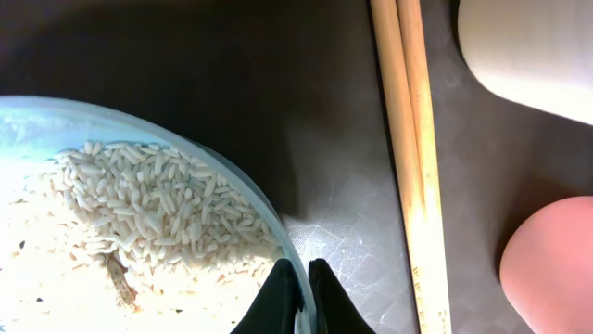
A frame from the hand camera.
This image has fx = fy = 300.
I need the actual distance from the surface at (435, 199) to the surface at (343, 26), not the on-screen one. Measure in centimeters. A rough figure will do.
7

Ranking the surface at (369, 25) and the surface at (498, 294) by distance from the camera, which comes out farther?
surface at (498, 294)

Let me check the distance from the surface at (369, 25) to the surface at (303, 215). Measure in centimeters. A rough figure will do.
7

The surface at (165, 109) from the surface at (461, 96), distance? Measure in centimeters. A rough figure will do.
10

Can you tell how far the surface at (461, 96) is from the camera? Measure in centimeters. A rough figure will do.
10

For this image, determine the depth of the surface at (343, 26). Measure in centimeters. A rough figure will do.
9

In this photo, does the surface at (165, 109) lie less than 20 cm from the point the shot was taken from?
Yes

